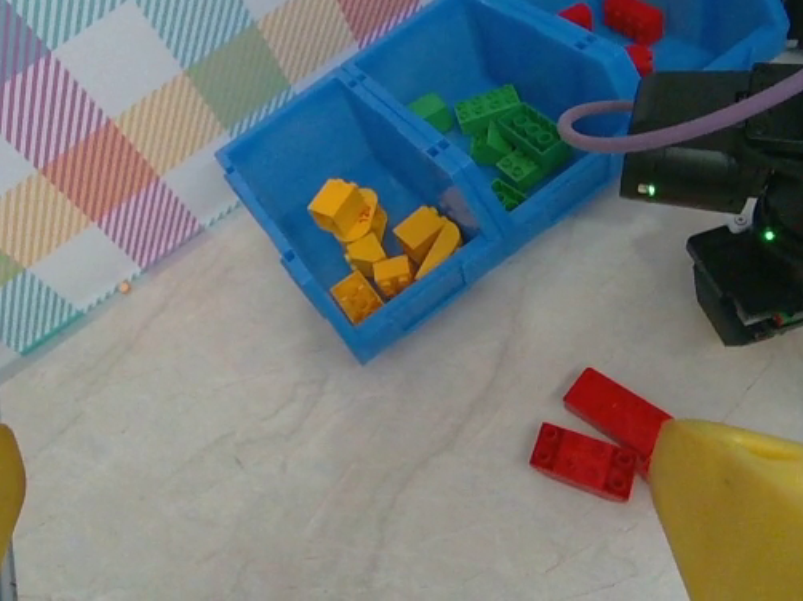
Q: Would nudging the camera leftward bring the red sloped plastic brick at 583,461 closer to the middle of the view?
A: No
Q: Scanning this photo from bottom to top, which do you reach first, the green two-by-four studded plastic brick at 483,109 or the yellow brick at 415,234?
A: The yellow brick
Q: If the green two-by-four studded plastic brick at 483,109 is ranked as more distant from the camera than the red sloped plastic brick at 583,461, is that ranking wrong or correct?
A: Correct
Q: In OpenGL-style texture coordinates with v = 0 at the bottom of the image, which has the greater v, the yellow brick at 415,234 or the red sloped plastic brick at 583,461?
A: The yellow brick
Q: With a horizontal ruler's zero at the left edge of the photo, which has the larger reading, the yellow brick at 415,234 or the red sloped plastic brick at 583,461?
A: The red sloped plastic brick
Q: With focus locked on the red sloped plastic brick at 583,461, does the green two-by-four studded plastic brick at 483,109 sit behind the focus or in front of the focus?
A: Behind the focus
